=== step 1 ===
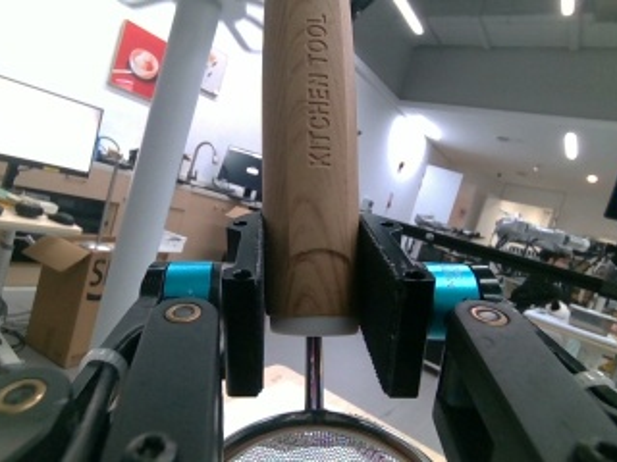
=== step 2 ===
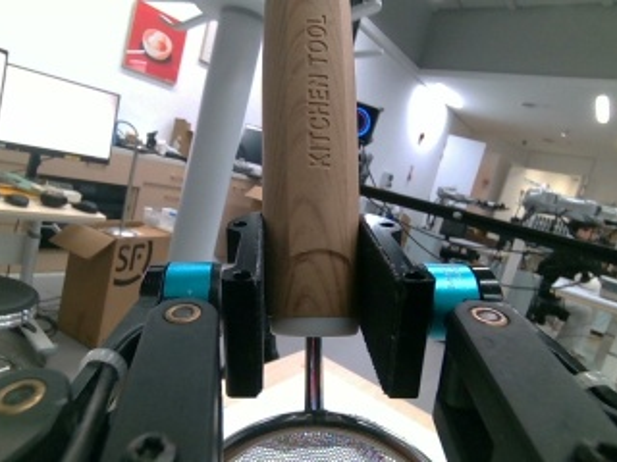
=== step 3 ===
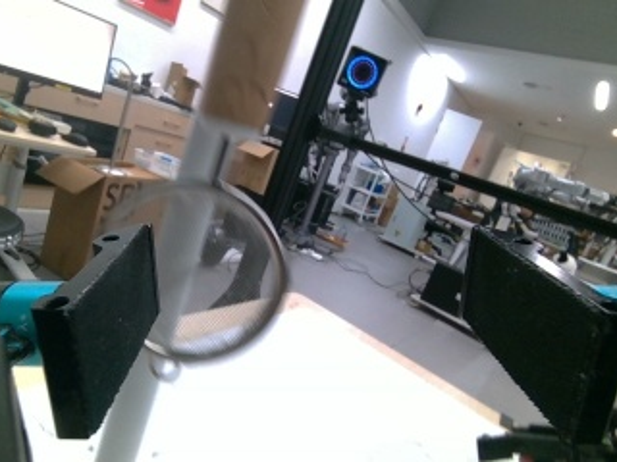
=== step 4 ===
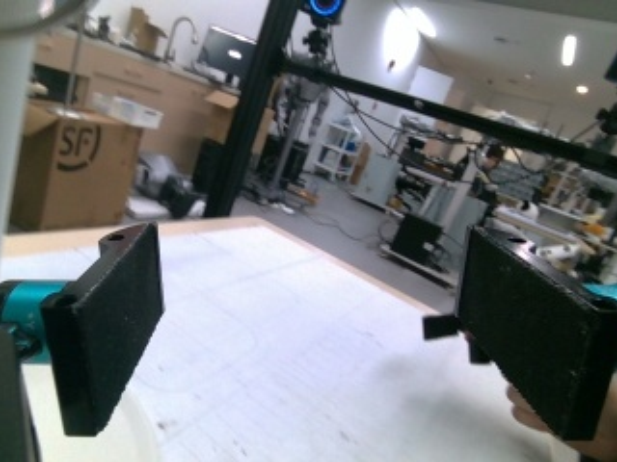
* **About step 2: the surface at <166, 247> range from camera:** 7 ft
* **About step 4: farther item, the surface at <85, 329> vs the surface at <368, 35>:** the surface at <368, 35>
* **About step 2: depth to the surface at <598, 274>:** 10 ft
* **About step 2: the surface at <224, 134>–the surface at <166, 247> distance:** 6 ft
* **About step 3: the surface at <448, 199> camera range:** 18 ft
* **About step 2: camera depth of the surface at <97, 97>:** 6 ft
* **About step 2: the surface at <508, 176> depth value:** 18 ft
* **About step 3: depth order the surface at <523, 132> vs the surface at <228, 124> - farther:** the surface at <523, 132>
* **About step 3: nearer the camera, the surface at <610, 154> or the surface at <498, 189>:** the surface at <498, 189>
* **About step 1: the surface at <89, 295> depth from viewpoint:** 6 ft
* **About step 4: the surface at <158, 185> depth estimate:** 8 ft
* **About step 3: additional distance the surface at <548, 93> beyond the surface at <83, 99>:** 10 ft
